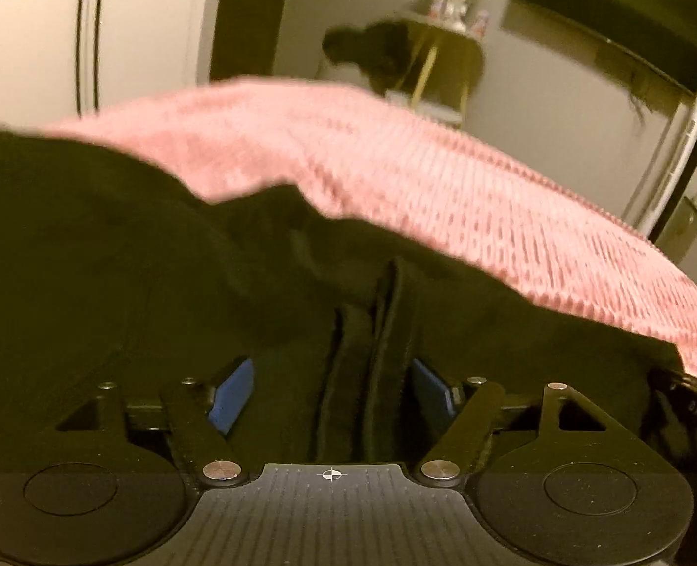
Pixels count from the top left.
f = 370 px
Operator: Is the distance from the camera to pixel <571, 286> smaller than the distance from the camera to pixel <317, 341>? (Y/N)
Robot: N
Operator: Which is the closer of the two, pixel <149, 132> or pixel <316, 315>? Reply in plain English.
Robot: Pixel <316, 315> is nearer.
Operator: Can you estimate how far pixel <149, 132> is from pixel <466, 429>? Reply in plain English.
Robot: I get 33.5 cm.
